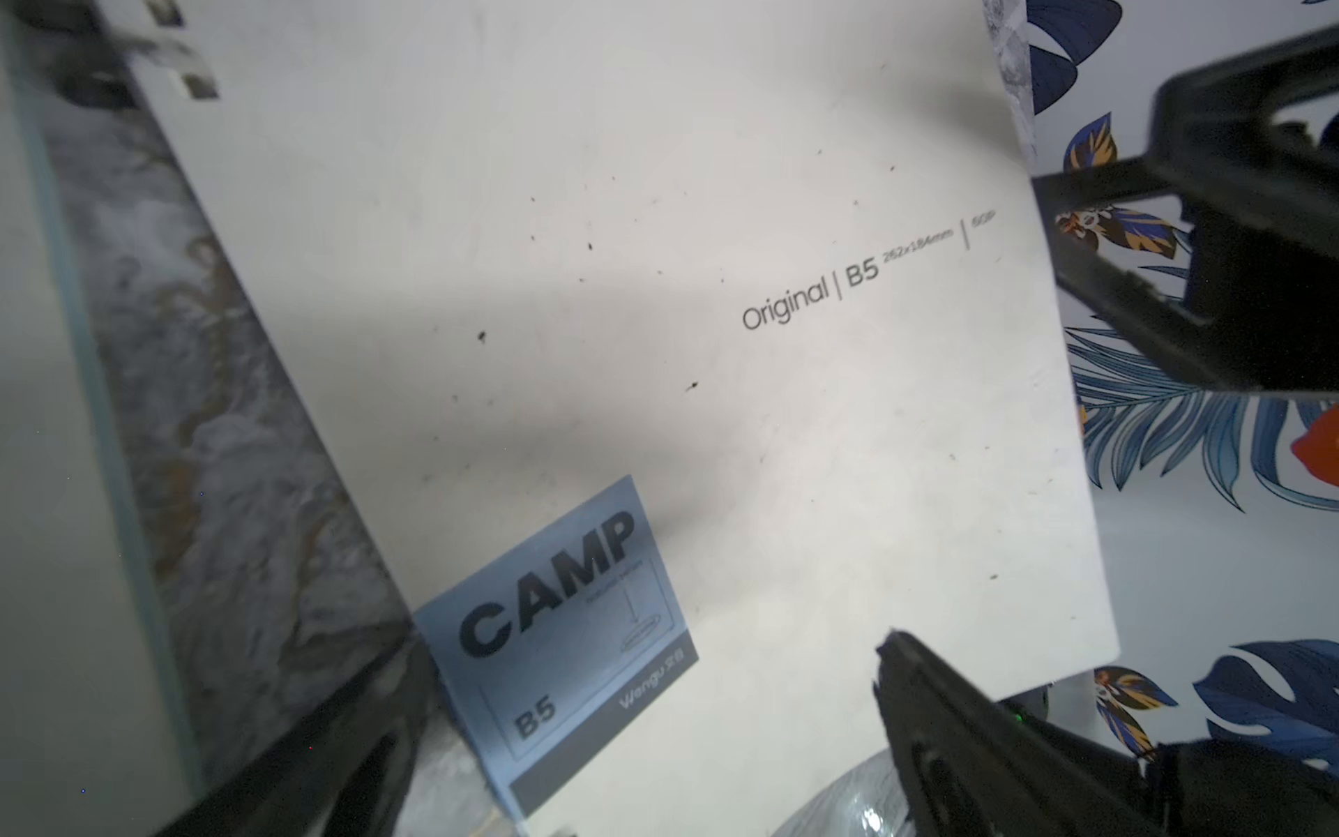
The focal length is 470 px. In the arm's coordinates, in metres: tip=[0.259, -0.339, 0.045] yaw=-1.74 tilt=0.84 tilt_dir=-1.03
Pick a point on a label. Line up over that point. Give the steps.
Label: at (556, 637)
Where the gripper would land: (583, 614)
Gap right in the image: about -0.006 m
Gap up in the image: about -0.004 m
Image right, in the arm's axes = (cos(yaw), sin(yaw)) = (cos(-1.74), sin(-1.74)) = (-0.168, -0.986)
Image up, in the arm's axes = (-sin(yaw), cos(yaw)) = (0.986, -0.168)
Move = gap right * image right + gap up * image up = -0.006 * (-0.168, -0.986) + (-0.004) * (0.986, -0.168) = (-0.003, 0.007) m
Goal = tip + move = (0.259, -0.339) + (-0.003, 0.007) = (0.256, -0.332) m
Distance to move = sqrt((-0.003)^2 + 0.007^2) = 0.008 m
Lined up to begin with (within 0.02 m)? 0.008 < 0.02, so yes
